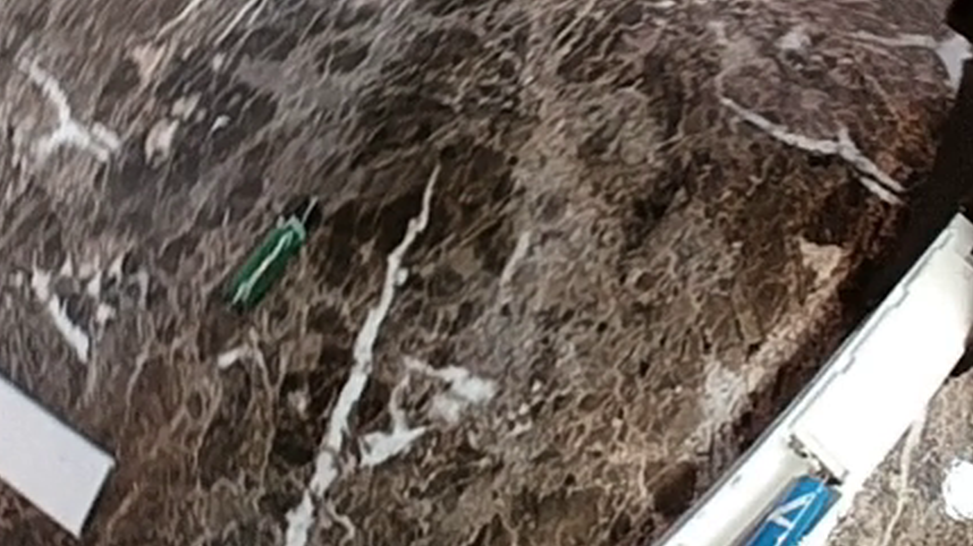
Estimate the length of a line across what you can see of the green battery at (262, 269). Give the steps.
Physical size ~ 4.2 cm
Endpoints: (232, 305), (317, 205)
Size in pixels = sqrt((317 - 232)**2 + (305 - 205)**2) = 131 px
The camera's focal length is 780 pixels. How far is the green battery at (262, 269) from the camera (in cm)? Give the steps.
Depth = focal length * physical size / size in pixels = 780 * 4.2 / 131 = 25.0 cm
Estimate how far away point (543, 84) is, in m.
0.255
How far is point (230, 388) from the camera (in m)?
0.227
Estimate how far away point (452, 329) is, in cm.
22.8
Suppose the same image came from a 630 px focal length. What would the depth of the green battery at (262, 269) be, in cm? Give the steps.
Depth = focal length * physical size / size in pixels = 630 * 4.2 / 131 = 20.2 cm
